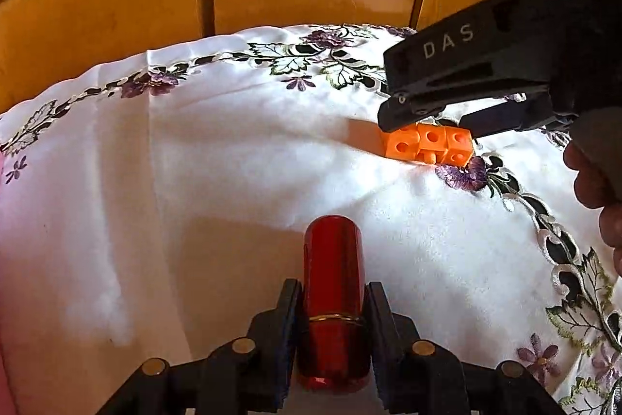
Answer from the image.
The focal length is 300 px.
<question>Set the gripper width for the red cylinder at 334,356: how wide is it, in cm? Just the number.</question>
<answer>2.2</answer>
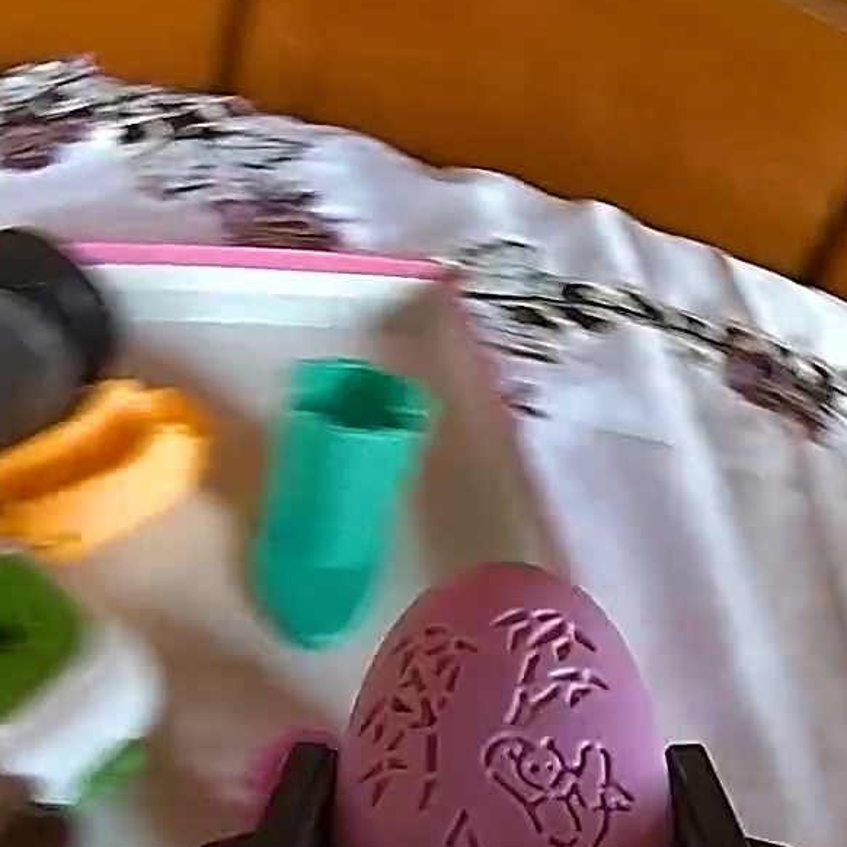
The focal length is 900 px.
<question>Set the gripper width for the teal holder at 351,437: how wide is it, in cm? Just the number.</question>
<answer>3.4</answer>
